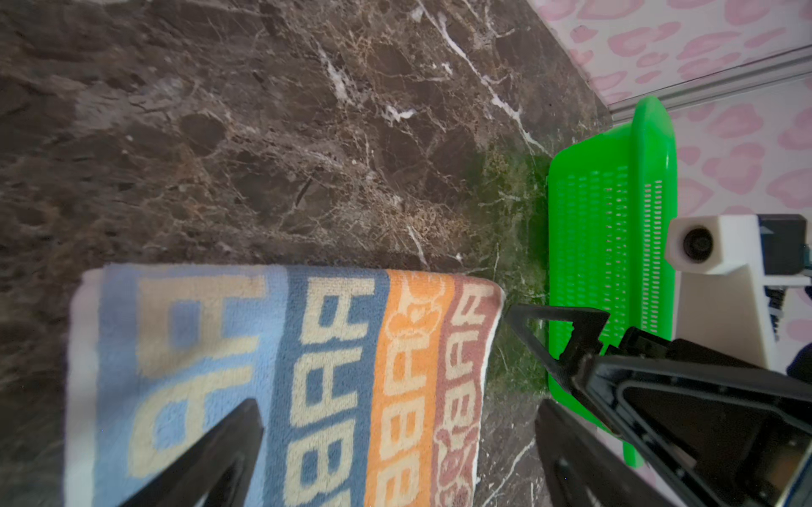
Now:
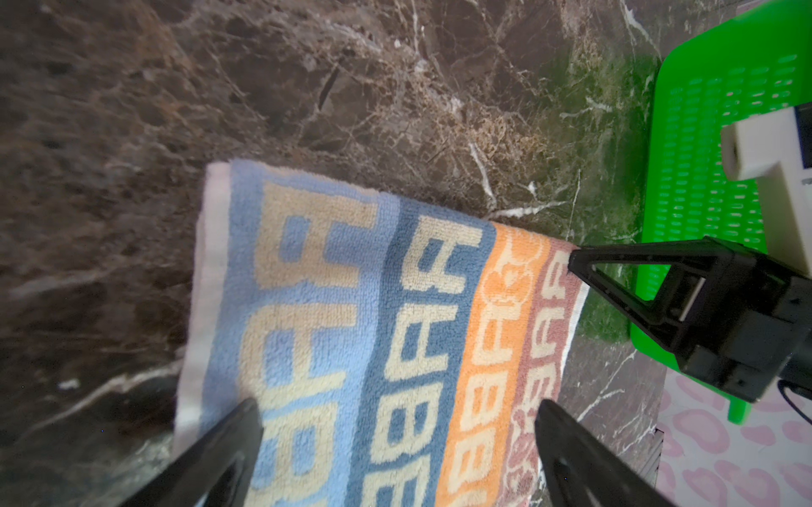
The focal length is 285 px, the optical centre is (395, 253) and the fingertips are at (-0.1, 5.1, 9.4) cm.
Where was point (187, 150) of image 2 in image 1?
[200, 235]
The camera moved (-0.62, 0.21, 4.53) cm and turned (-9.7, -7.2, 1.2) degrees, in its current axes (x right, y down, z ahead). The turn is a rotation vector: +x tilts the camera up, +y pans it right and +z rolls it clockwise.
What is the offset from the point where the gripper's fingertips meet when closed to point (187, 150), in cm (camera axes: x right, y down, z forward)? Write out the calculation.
In image 1: (200, 235)
Lens distortion: small
Corrected for the turn = (200, 235) rotated by (9.7, 7.2, -1.2) degrees = (244, 192)
Disparity in x = 244 - 187 = 57 px
Pixels from centre = 244 - 395 = -151 px
Depth = (focal length * move right - pixels from centre * move ahead) / disparity = (285 * (-0.62) - (-151) * 4.53) / 57 = (-176.7 - (-684.03)) / 57 = 507.33 / 57 = 8.9 cm
Right of the camera ≈ -6.5 cm
Down from the camera ≈ -3.0 cm
Offset = (right, down, depth) - fingertips = (-6.5, -3.0, 8.9) - (-0.1, 5.1, 9.4) = (-6.4, -8.1, -0.5) cm
Would closing now pinch that exact spot? no
